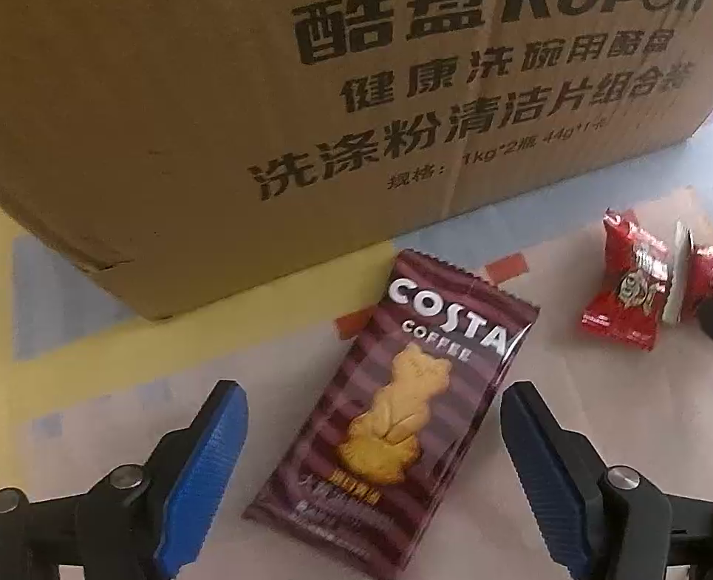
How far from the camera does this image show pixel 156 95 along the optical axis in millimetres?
63

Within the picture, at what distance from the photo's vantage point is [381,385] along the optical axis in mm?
120

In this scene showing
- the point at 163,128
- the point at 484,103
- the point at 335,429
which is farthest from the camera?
the point at 335,429

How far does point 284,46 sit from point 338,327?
0.287ft

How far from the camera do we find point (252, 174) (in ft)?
0.296

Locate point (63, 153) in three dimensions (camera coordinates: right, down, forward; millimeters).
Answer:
(-51, -23, 64)

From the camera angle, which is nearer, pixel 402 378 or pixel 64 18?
pixel 64 18

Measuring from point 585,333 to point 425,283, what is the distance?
53 millimetres

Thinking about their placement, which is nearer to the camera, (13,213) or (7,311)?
(13,213)

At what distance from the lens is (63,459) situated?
126mm

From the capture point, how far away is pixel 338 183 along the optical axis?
10.4cm

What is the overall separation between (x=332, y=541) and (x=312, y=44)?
11.2 cm

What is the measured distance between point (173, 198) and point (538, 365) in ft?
0.353

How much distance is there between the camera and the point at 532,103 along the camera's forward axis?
0.098 m

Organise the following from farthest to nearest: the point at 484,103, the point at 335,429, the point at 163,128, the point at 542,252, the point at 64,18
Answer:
the point at 542,252 → the point at 335,429 → the point at 484,103 → the point at 163,128 → the point at 64,18

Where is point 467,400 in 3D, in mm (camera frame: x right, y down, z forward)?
(29, 30, 117)

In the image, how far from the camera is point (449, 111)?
0.092 meters

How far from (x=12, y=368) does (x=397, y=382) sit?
14.9 cm

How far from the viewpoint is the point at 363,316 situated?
13.6 centimetres

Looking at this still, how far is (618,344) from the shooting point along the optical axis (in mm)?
126

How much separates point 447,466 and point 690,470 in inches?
3.26

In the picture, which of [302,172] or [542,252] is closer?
[302,172]

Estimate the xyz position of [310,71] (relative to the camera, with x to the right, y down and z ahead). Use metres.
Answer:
(-0.008, -0.037, 0.070)
